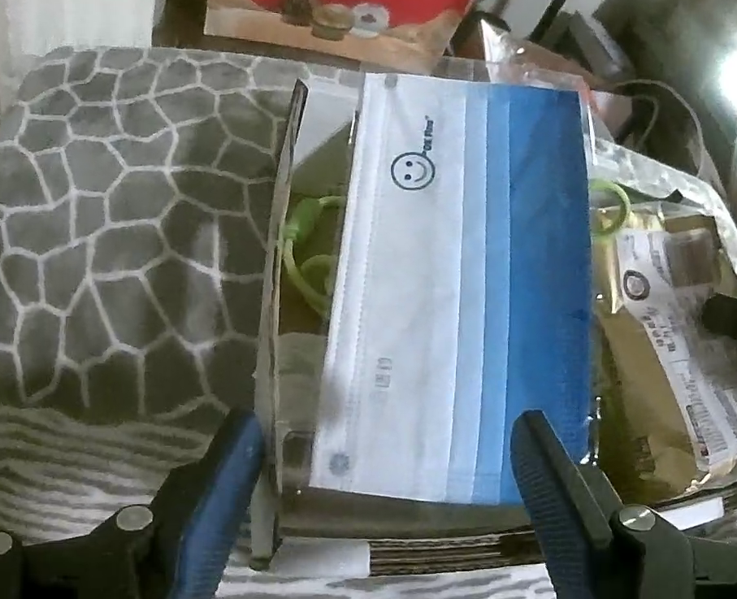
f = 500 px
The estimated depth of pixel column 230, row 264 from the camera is 0.217 m.
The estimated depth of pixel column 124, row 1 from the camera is 0.363 m.
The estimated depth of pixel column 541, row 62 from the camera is 0.716 m.
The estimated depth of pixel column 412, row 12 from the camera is 0.566 m.
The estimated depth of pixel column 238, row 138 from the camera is 0.253 m.
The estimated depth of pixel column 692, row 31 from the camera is 0.750 m.
